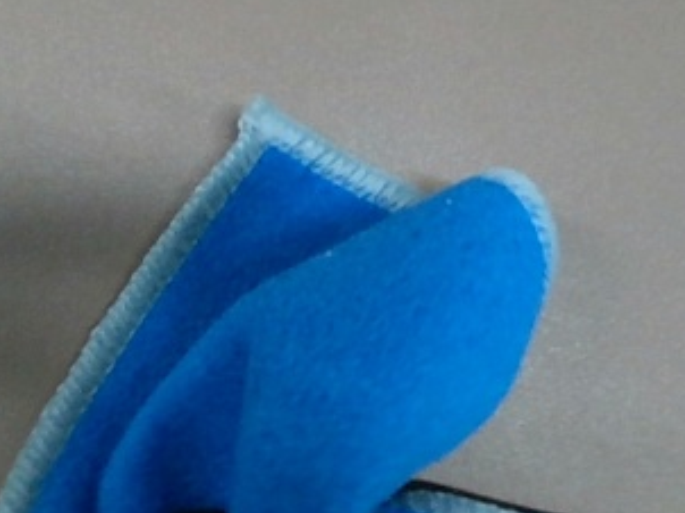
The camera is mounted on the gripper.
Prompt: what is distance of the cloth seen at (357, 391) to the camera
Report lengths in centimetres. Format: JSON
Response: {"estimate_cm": 13}

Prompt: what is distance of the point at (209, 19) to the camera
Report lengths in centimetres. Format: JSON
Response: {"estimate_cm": 17}

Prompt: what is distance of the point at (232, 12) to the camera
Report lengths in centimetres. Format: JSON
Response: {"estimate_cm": 17}

